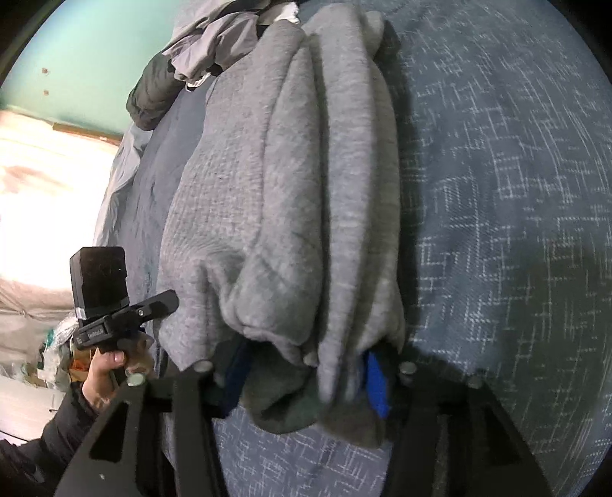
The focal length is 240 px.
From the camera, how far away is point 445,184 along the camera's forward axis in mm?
115

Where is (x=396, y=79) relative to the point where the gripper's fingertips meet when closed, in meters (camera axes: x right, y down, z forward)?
(0.073, -0.189, 0.009)

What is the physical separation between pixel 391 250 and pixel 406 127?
9.6cm

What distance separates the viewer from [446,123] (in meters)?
0.114

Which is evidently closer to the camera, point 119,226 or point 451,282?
point 451,282

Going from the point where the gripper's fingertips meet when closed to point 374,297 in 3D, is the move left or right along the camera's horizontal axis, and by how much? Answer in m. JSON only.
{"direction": "right", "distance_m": 0.030}

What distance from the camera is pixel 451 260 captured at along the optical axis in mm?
109

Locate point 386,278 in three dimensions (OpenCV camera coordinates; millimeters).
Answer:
(37, 7, 106)

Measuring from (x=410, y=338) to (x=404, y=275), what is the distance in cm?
3.6

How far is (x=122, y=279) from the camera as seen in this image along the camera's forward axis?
22.9cm

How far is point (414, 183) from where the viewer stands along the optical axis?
0.128 meters

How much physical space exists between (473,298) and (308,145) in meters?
0.118

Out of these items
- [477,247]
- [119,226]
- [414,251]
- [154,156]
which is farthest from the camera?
[119,226]

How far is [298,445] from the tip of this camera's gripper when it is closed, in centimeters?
10.7

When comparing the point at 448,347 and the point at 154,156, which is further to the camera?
the point at 154,156

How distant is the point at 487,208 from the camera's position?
97 millimetres

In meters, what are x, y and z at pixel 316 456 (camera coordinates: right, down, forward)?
(0.007, 0.144, 0.133)

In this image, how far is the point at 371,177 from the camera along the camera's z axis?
0.102 m

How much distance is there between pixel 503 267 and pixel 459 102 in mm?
114

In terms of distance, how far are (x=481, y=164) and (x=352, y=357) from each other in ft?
0.424

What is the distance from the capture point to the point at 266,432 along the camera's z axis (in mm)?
166

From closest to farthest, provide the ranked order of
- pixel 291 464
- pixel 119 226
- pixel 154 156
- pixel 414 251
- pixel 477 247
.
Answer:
pixel 477 247 → pixel 414 251 → pixel 291 464 → pixel 154 156 → pixel 119 226

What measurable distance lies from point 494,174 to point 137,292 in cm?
70.3

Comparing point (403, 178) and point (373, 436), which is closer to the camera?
point (373, 436)

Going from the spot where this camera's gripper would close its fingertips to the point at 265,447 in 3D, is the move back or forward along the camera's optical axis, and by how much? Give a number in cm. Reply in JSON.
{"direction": "forward", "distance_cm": 3.5}

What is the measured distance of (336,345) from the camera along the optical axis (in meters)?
0.101

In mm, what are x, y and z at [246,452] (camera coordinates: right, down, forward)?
(-62, 193, 179)
